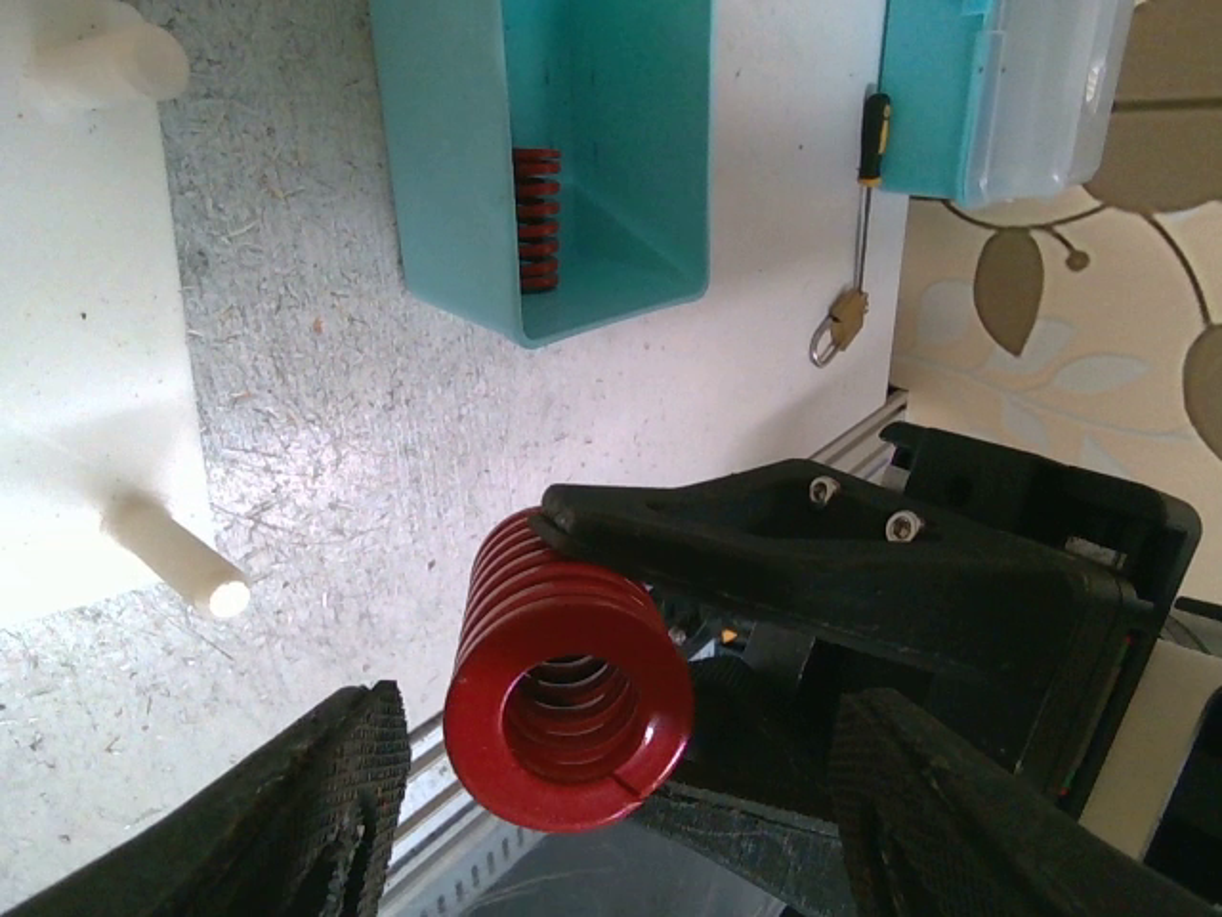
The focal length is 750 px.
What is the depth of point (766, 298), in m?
0.489
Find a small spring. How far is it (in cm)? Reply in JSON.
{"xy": [537, 220], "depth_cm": 28.7}
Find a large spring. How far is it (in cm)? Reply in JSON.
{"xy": [568, 698], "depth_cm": 10.0}
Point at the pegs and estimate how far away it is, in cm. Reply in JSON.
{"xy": [172, 564], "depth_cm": 19.0}
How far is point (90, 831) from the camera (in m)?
0.246
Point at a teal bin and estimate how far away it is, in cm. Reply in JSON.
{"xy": [440, 172], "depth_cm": 24.3}
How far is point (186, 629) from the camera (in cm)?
25.4
